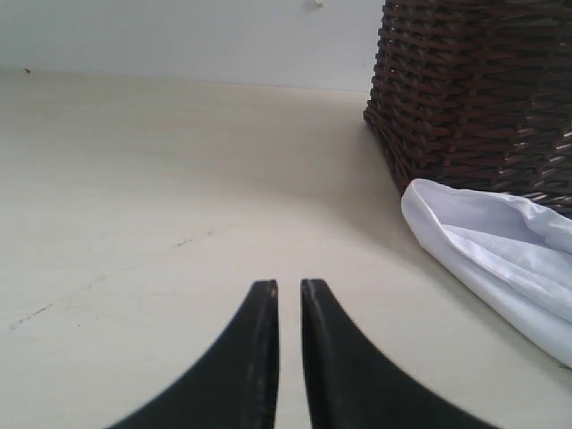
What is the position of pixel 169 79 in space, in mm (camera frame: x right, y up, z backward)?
(-172, 172, -662)

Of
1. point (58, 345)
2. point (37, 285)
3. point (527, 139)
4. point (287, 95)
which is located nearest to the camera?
point (58, 345)

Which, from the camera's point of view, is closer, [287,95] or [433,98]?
[433,98]

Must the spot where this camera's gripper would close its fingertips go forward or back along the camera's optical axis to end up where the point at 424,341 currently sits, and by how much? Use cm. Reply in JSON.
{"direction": "forward", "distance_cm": 17.9}

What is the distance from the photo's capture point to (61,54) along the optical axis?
25.27 inches

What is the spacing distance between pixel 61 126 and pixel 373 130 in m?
0.376

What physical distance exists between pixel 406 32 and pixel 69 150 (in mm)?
364

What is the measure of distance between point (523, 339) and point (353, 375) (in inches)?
11.37

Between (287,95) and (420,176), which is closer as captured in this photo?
(420,176)

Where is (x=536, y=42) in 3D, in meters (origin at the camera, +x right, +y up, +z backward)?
(0.179, 0.108, -0.315)

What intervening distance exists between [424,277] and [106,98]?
459 mm

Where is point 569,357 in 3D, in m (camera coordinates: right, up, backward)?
(0.187, -0.106, -0.290)

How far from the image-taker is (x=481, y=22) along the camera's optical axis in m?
0.318

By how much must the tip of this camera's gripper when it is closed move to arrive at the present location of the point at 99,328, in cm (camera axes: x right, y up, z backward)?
(-12.2, -5.5, -16.9)

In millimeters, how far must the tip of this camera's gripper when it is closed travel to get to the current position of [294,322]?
194

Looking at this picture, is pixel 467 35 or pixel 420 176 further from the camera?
pixel 420 176

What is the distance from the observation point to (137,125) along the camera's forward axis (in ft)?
1.739

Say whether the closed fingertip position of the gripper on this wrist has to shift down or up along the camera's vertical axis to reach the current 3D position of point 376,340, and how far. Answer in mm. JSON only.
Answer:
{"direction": "down", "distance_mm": 66}

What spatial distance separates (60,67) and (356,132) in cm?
44.2

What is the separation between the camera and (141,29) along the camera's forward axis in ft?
2.069

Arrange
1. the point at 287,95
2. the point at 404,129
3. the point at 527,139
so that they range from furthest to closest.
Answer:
the point at 287,95 > the point at 404,129 > the point at 527,139

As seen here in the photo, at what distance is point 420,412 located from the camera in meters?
0.061

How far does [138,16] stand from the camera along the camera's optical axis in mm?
621

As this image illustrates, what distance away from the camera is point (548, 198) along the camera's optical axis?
402 mm

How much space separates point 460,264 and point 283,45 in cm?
43.5

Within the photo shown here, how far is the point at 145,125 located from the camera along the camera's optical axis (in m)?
0.532

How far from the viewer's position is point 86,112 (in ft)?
1.791
